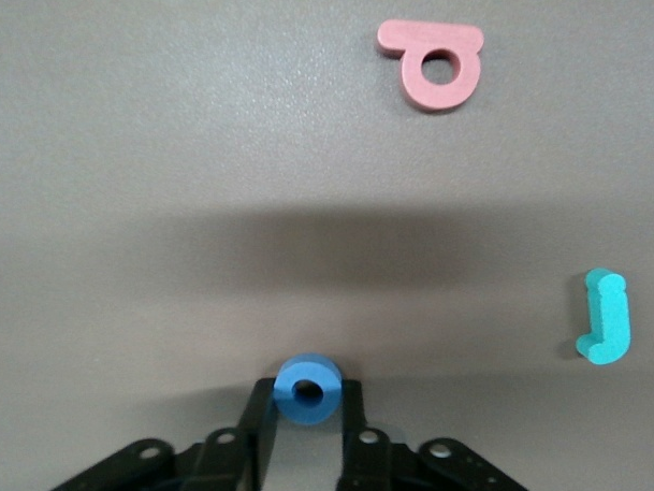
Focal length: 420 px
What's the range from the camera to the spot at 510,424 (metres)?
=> 0.155 m
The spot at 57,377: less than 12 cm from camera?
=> No
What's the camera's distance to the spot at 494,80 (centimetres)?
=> 13.4 cm
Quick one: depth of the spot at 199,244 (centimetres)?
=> 14.6 cm
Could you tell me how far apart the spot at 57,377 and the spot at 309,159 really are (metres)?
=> 0.124 m
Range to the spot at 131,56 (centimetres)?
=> 13.5 cm
